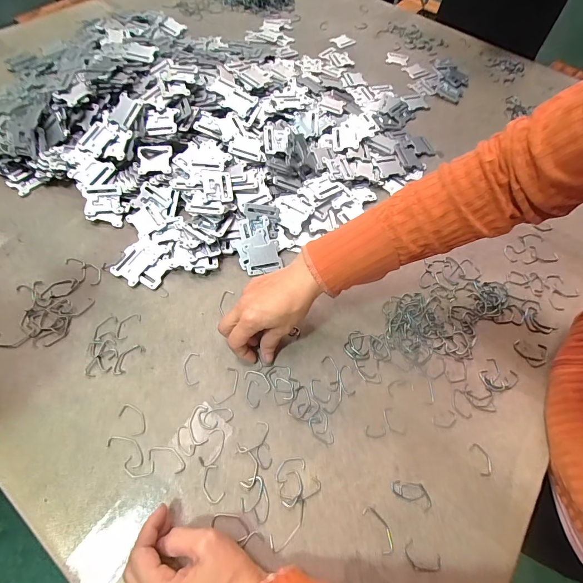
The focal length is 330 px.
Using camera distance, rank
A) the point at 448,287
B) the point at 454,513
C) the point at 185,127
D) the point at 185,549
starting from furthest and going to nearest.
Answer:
the point at 185,127 → the point at 448,287 → the point at 454,513 → the point at 185,549

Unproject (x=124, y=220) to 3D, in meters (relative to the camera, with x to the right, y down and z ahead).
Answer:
(-0.242, -0.104, 0.477)

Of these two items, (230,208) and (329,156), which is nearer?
(230,208)

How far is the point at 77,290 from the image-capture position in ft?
1.392

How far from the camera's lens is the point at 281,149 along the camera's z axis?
0.535 m

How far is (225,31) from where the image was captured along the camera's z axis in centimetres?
80.2

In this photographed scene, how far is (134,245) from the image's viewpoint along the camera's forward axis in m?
0.451

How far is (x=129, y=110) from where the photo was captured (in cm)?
50.0

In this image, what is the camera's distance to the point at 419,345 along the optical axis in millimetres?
413

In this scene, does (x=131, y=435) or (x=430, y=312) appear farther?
(x=430, y=312)

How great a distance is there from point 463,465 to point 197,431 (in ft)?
0.938

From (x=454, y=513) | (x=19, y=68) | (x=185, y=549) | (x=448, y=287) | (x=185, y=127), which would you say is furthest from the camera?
(x=19, y=68)

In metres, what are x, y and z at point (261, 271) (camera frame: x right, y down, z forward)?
(-0.042, -0.027, 0.453)

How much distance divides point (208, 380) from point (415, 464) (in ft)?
0.796

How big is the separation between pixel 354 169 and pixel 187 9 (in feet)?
2.133

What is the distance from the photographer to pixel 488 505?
333mm

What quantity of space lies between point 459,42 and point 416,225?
2.770 ft

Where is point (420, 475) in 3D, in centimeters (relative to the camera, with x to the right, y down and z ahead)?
(13.4, 19.2, 34.2)

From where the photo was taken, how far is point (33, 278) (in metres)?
0.429

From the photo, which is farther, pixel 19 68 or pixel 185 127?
pixel 19 68

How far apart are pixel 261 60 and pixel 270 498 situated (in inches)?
29.27

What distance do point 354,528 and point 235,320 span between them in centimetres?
23.7

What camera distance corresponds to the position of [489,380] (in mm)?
398
